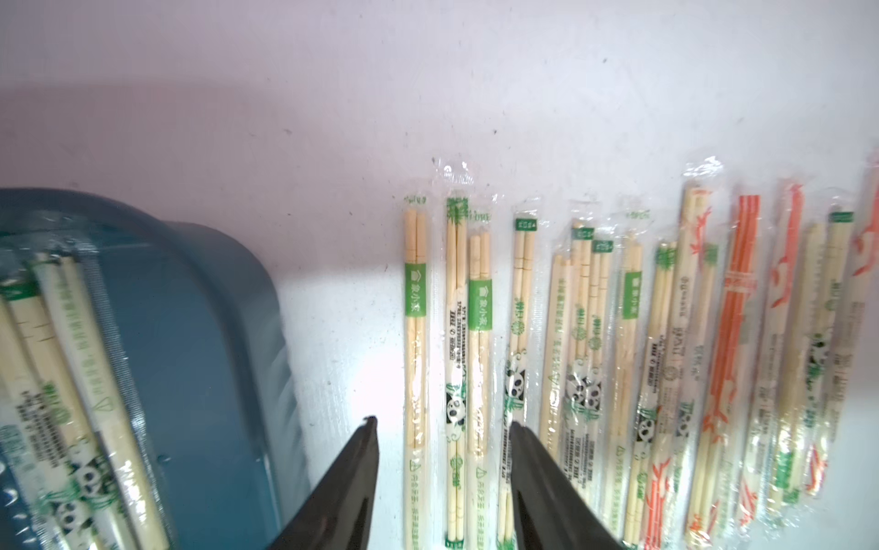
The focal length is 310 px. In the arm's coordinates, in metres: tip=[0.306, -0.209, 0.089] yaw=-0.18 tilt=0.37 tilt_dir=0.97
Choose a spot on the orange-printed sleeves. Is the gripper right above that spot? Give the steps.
Orange-printed sleeves: at (735, 309)
Where the gripper would land: (419, 350)
Error right in the image ≈ 0.195 m
Error up in the image ≈ 0.014 m
Image right, in the arm's axes = (cos(yaw), sin(yaw)) = (cos(-0.18), sin(-0.18)) = (0.984, -0.179)
Image up, in the arm's axes = (-sin(yaw), cos(yaw)) = (0.179, 0.984)
Move = error right × image right + error up × image up = 0.195 × (0.984, -0.179) + 0.014 × (0.179, 0.984) = (0.194, -0.021) m
New position = tip + move = (0.306, -0.209) + (0.194, -0.021) = (0.500, -0.230) m
Distance to move = √(0.194² + (-0.021)²) = 0.195 m
Lined up (within 0.02 m)? 0.195 ≥ 0.02, so no
